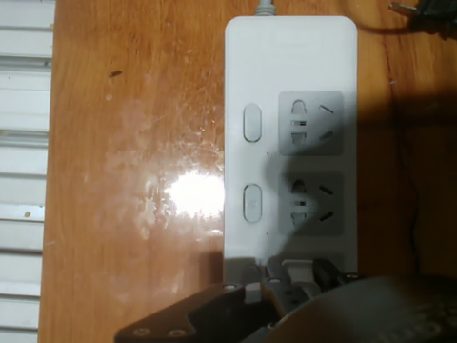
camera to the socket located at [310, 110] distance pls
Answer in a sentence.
From the viewpoint of this photo, the socket located at [310, 110] is 22.5 cm away.

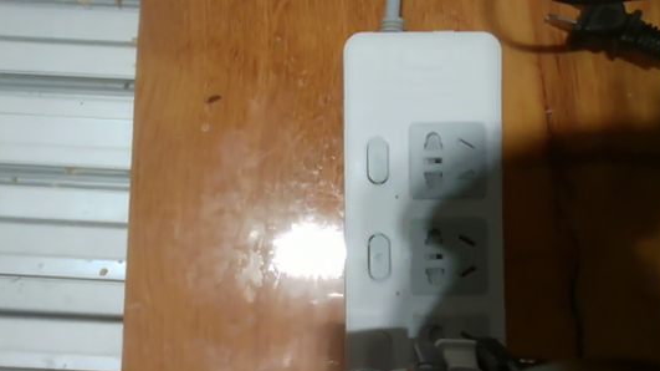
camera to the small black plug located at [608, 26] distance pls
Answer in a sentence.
From the viewpoint of this photo, the small black plug located at [608, 26] is 25.9 cm away.

